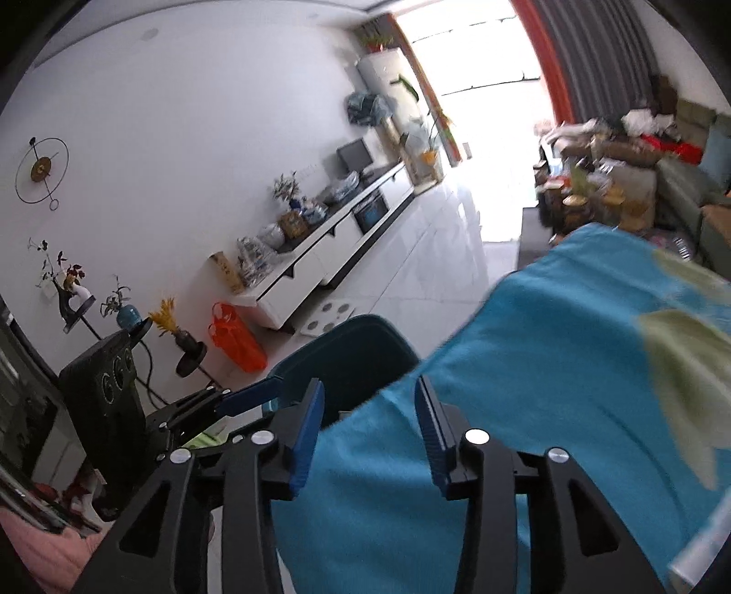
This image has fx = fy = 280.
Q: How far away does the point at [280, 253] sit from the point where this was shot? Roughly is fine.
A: 1.7 m
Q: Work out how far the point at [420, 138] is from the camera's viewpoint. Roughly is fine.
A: 2.8 m
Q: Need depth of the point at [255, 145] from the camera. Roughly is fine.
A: 1.8 m
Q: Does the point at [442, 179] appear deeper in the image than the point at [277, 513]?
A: yes
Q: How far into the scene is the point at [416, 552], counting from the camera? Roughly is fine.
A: 0.1 m
